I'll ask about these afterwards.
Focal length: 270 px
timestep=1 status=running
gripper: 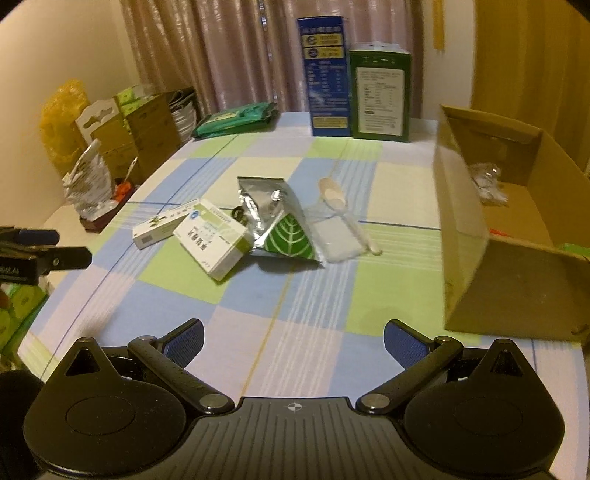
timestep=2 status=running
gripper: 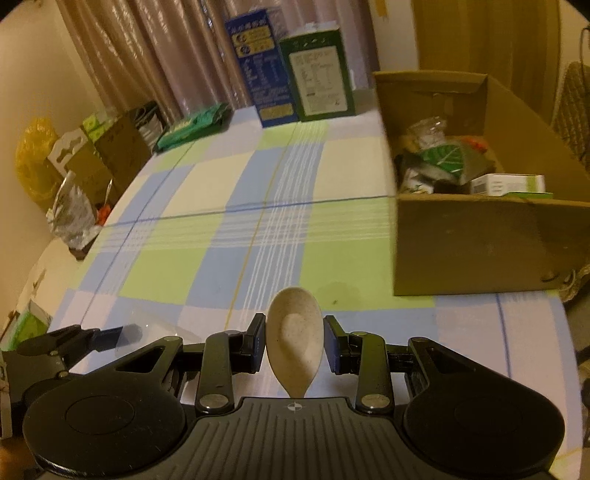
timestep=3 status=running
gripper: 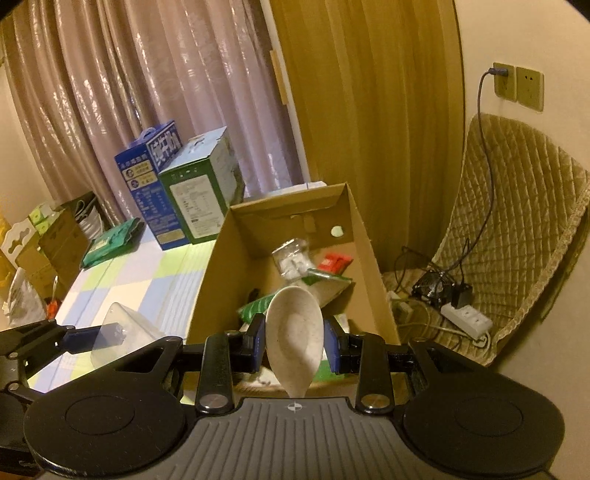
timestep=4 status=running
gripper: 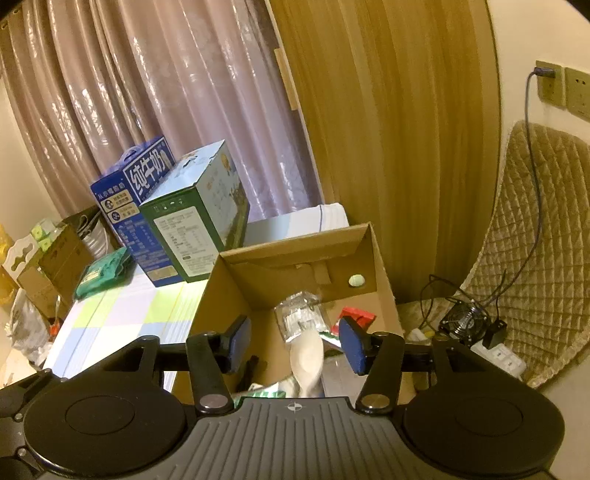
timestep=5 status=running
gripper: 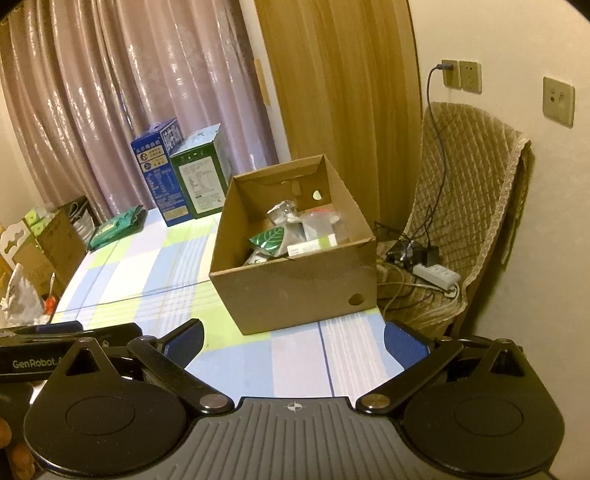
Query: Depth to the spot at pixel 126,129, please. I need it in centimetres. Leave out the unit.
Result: 133.1
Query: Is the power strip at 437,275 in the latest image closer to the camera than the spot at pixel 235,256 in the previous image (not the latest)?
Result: no
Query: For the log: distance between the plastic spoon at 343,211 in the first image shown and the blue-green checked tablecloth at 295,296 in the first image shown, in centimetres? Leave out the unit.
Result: 15.6
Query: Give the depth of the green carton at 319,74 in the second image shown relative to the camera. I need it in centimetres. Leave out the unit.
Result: 47.1
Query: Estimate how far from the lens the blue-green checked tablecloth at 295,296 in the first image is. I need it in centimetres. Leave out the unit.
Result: 30.8
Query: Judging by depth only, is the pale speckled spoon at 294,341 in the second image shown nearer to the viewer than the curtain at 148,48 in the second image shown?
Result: yes
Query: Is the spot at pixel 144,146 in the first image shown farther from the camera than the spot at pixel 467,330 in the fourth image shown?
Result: yes
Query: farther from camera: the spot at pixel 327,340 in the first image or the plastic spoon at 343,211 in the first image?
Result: plastic spoon at 343,211 in the first image
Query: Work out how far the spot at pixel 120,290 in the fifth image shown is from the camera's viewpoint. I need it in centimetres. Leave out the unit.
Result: 57.8
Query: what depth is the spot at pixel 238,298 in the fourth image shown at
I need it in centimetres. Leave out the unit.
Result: 40.9
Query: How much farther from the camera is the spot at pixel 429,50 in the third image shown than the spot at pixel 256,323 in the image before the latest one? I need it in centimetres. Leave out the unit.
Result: 9.1
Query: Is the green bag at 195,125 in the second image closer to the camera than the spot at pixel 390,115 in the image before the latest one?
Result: no
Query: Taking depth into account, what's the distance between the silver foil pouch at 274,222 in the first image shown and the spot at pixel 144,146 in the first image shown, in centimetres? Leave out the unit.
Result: 113.0
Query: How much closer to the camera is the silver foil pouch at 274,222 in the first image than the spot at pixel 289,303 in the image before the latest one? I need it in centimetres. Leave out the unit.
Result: 6.3
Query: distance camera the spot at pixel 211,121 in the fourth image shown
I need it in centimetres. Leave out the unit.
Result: 124.8
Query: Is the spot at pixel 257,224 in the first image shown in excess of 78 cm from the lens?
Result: no
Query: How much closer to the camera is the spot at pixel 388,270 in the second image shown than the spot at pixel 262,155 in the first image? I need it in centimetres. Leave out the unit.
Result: 26.7
